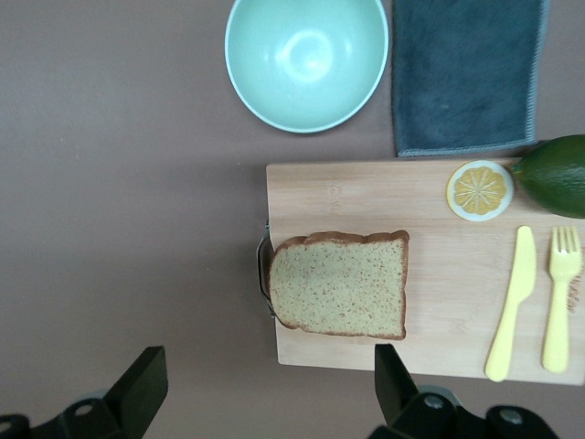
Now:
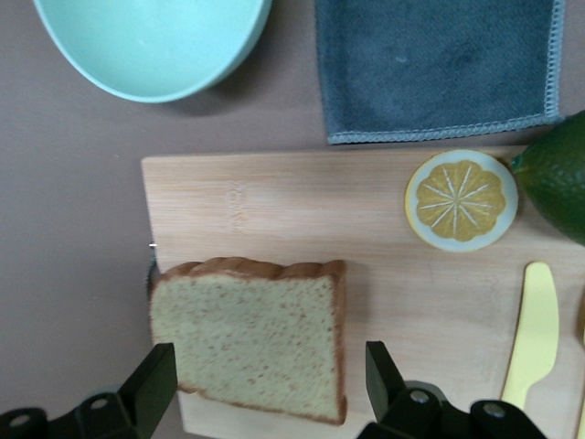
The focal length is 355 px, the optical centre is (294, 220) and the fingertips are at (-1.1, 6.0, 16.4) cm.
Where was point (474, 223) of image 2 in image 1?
[488, 204]
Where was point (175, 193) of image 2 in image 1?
[290, 189]
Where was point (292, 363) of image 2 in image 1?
[372, 299]
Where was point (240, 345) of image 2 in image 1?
[336, 289]
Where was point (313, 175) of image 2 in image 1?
[388, 176]
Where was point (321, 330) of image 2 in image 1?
[393, 275]
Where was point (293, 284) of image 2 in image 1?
[377, 246]
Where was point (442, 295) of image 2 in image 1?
[467, 249]
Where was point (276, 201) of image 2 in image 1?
[362, 193]
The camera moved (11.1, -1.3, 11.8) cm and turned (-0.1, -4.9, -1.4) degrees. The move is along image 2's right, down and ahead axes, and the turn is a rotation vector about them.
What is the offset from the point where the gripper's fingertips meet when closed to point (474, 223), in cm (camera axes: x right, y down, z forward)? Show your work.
Match in image 1: (488, 204)
Lens distortion: small
Without the rotation = (488, 204) rotated by (0.1, 4.9, 1.4) degrees = (530, 208)
Disparity in x = 530 - 474 = 56 px
Pixels from centre = 530 - 294 = 236 px
Depth = (focal length × move right - pixels from centre × move ahead) / disparity = (355 × 11.1 - 236 × 11.8) / 56 = (3940.5 - 2784.8) / 56 = 1155.7 / 56 = 20.6 cm
Right of the camera = (x - centre x) × depth / focal length = (474 - 294) × 20.6 / 355 = 10.4 cm
Down from the camera = (y - centre y) × depth / focal length = (223 - 220) × 20.6 / 355 = 0.2 cm
Offset = (right, down, depth) - fingertips = (10.4, 0.2, 20.6) - (-1.1, 6.0, 16.4) = (11.5, -5.8, 4.2) cm
Between the fingers? no
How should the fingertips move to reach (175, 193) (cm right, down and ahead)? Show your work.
Match in image 1: (290, 189)
Lens distortion: small
Without the rotation = (290, 189) rotated by (0.1, 4.9, 1.4) degrees = (321, 189)
Disparity in x = 321 - 175 = 146 px
Pixels from centre = 321 - 294 = 27 px
Depth = (focal length × move right - pixels from centre × move ahead) / disparity = (355 × 11.1 - 27 × 11.8) / 146 = (3940.5 - 318.6) / 146 = 3621.9 / 146 = 24.8 cm
Right of the camera = (x - centre x) × depth / focal length = (175 - 294) × 24.8 / 355 = -8.3 cm
Down from the camera = (y - centre y) × depth / focal length = (193 - 220) × 24.8 / 355 = -1.9 cm
Offset = (right, down, depth) - fingertips = (-8.3, -1.9, 24.8) - (-1.1, 6.0, 16.4) = (-7.2, -7.9, 8.4) cm
Between the fingers? no
